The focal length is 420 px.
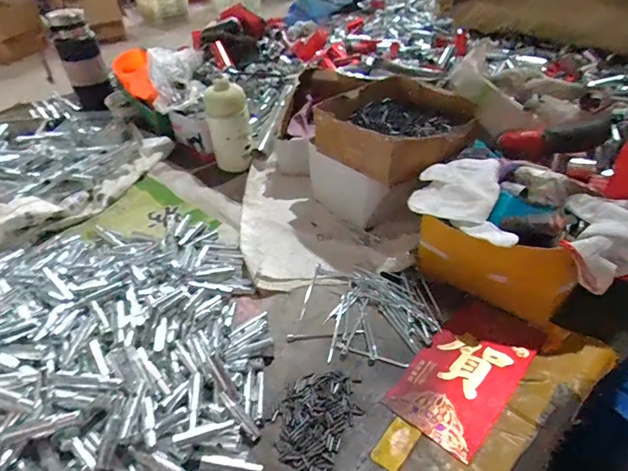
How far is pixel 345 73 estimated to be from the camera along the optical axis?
2.283 ft

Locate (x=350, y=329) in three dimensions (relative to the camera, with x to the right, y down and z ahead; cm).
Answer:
(4.0, 10.3, 45.3)

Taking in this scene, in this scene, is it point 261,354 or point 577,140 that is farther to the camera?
point 577,140

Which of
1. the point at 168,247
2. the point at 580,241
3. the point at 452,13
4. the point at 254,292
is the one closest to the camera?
the point at 580,241

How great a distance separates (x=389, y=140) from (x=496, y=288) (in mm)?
198

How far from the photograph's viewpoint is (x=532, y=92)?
2.025ft

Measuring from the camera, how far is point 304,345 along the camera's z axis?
449mm

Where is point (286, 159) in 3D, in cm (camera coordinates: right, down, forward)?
(-4.4, -12.3, 66.8)

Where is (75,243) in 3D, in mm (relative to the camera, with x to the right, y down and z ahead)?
(-324, 11, 566)

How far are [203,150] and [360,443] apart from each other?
0.563 metres

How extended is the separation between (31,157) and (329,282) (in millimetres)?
517

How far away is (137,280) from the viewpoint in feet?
1.516

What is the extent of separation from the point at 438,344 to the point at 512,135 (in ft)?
1.344

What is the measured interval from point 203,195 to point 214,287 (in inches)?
8.92

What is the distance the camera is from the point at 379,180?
19.31 inches

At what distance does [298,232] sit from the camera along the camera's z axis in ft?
1.928

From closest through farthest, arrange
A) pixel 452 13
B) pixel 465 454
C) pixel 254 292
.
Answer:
pixel 465 454 → pixel 254 292 → pixel 452 13

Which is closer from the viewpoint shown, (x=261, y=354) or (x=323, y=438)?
(x=323, y=438)

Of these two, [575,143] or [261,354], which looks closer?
[261,354]

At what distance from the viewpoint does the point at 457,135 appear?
0.508 metres

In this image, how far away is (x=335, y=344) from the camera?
17.45 inches

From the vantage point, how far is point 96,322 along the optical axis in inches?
15.60

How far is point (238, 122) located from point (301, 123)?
10.7 cm
